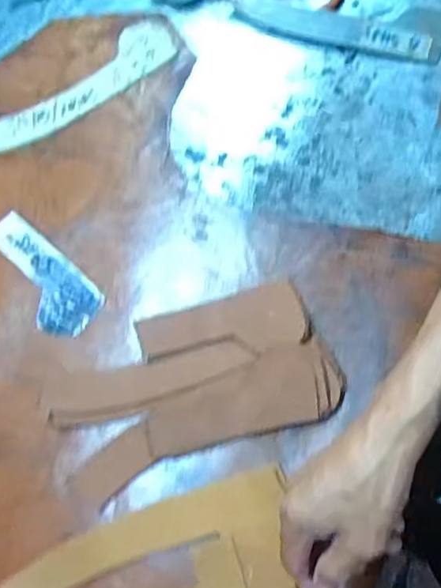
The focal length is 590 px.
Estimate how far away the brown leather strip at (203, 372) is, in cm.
46.5
